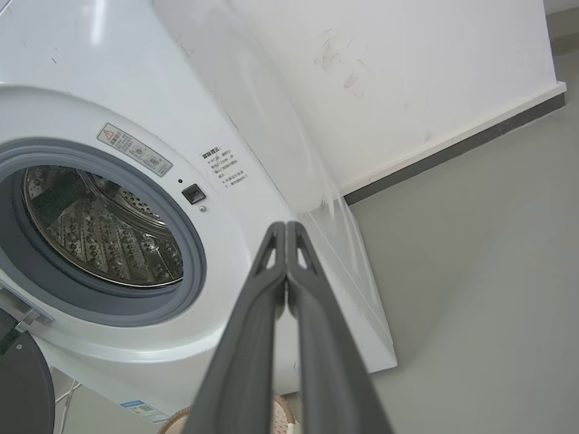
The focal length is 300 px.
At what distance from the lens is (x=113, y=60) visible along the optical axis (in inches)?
10.58

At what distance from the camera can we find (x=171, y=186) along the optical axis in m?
0.364

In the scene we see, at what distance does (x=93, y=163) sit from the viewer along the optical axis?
34.7 centimetres

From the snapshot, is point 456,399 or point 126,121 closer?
point 126,121

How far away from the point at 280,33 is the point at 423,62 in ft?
1.306

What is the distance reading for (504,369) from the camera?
18.54 inches

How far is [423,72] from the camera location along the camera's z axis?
2.702 feet

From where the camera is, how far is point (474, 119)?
88.1 centimetres

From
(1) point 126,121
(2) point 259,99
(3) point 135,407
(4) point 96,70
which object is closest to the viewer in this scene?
(4) point 96,70

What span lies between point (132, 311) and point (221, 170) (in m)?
0.358

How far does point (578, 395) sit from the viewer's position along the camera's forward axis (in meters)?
0.399

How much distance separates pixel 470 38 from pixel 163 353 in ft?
3.420

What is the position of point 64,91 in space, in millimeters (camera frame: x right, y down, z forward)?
(-225, -125, 285)

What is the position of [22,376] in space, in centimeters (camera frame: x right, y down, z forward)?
(-44.3, 26.5, 46.6)

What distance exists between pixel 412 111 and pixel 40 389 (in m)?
1.070

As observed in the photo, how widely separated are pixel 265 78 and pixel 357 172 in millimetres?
516

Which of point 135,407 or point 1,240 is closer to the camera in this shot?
point 1,240

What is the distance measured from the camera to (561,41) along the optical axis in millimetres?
1038

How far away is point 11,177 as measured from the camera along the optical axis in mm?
406

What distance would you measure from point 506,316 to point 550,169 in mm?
425

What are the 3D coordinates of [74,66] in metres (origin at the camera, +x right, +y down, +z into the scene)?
(-0.205, -0.144, 0.272)

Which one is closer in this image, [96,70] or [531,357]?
[96,70]

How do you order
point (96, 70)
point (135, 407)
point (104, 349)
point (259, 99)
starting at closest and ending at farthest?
1. point (96, 70)
2. point (259, 99)
3. point (104, 349)
4. point (135, 407)
